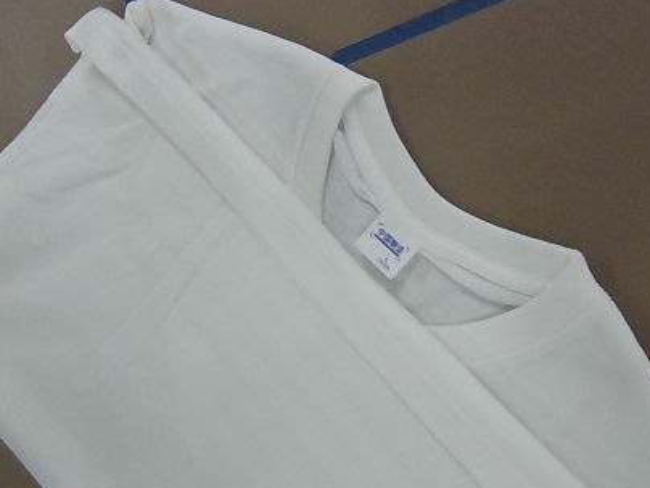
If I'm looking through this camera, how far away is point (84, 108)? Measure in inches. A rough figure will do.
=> 19 in
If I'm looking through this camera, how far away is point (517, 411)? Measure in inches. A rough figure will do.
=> 15 in
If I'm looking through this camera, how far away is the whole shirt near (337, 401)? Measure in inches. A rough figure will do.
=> 16 in
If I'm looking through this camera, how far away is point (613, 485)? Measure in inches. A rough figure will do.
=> 14 in
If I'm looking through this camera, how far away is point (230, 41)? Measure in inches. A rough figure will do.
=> 18 in
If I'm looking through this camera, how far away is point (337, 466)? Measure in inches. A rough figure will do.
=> 16 in
